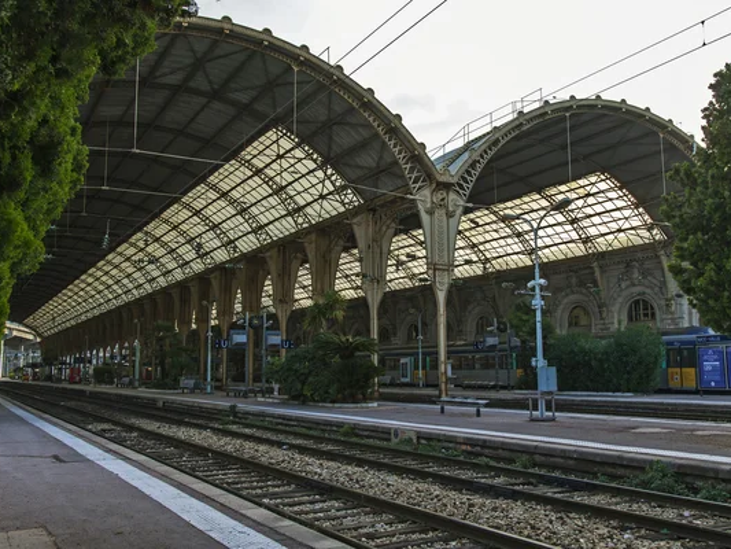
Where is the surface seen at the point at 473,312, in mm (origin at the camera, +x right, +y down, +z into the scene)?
(10597, 3686, 66289)

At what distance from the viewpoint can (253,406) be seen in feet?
103

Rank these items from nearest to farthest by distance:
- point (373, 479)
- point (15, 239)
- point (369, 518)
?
point (15, 239), point (369, 518), point (373, 479)

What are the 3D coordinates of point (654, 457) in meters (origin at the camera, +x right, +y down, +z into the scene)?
(5.00, 3.16, 11.65)

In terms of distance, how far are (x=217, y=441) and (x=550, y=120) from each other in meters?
29.0

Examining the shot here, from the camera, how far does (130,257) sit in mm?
78590

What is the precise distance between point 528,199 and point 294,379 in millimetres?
28807

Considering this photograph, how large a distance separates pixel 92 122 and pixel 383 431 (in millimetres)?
31369

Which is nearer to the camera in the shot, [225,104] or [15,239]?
[15,239]

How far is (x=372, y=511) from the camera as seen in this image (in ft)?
29.8

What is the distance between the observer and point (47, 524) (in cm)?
792

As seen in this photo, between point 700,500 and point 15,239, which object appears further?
point 700,500

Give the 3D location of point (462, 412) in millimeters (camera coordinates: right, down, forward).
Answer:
(3670, 5191, 25553)

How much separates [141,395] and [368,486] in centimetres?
4242

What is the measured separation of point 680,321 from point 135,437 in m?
39.6

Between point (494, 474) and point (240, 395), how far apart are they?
3440cm

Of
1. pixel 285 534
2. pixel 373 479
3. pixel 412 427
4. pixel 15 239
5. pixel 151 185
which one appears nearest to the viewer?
pixel 15 239

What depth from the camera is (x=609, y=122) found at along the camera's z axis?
137ft

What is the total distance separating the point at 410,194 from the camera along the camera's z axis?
3627cm

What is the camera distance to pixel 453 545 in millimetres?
7321

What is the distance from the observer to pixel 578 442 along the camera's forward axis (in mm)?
14694

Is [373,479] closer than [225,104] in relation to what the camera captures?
Yes

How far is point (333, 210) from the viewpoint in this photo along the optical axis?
156 ft
